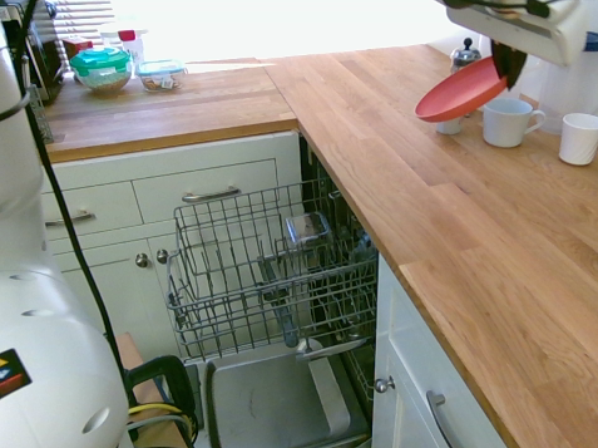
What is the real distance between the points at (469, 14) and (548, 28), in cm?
12.2
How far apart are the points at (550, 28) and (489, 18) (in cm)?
9.4
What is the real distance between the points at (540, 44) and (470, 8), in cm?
11.1
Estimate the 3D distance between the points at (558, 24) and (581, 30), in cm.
4.0
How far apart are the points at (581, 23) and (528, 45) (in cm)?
7.1
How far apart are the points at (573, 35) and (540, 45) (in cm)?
4.6
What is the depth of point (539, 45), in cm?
61.9
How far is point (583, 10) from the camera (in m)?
0.57
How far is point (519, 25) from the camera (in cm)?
62.1
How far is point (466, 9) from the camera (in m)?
0.67
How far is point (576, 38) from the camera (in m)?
0.58
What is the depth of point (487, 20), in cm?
65.5
